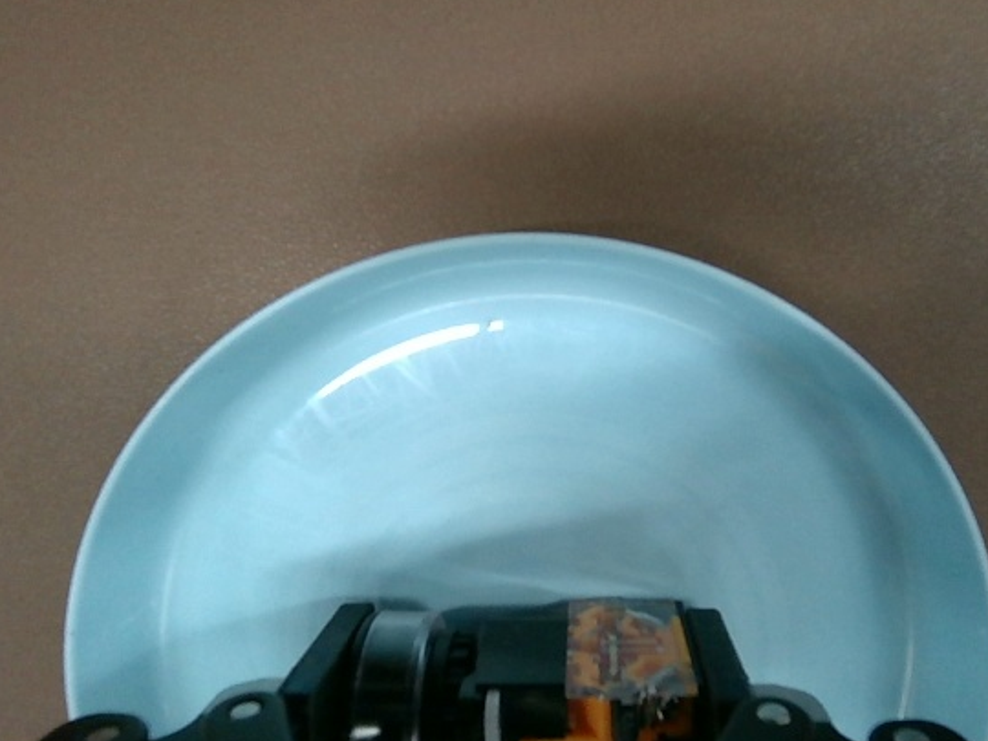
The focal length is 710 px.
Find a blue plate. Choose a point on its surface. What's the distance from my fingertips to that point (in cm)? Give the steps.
Where the fingertips would meet: at (528, 660), depth ≈ 16.4 cm
Blue plate: at (504, 419), depth ≈ 14.3 cm
Forward = object depth - fingertip depth = 14.3 - 16.4 = -2.1 cm
Right of the fingertips ≈ -0.4 cm
Down from the fingertips ≈ -5.7 cm
Straight-line distance = √(forward² + right² + down²) = √((-2.1)² + (-0.4)² + (-5.7)²) = 6.1 cm
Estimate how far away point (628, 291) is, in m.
0.13
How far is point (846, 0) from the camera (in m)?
0.13
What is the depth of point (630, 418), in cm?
14.2
